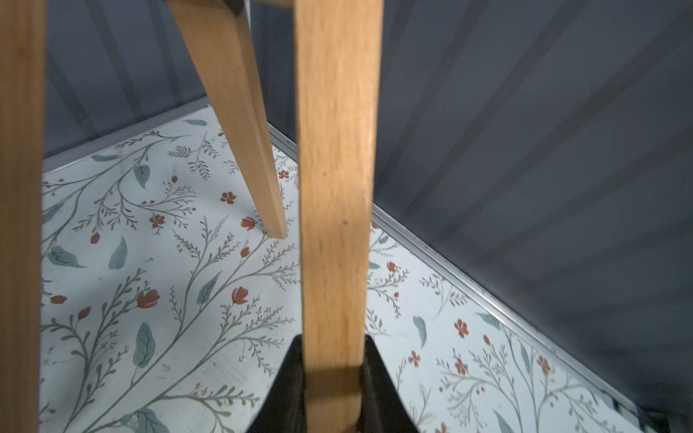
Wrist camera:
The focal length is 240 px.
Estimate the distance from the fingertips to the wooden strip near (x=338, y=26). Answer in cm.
9.8 centimetres

